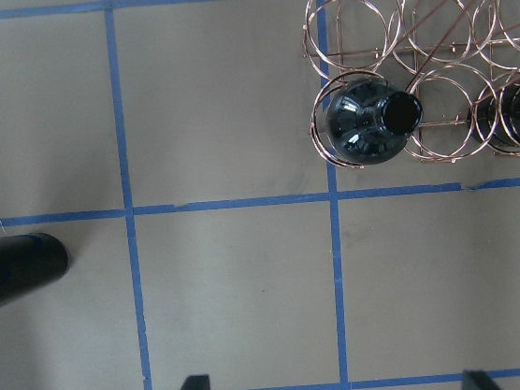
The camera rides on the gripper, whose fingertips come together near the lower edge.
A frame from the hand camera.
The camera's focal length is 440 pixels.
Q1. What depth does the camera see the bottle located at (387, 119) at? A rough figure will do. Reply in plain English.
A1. The photo places the bottle located at (387, 119) at a depth of 0.26 metres.

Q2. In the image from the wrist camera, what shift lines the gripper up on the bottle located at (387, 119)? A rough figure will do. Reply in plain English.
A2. The sideways and vertical offset from the gripper's axis to the bottle located at (387, 119) is 0.04 metres to the right and 0.11 metres up.

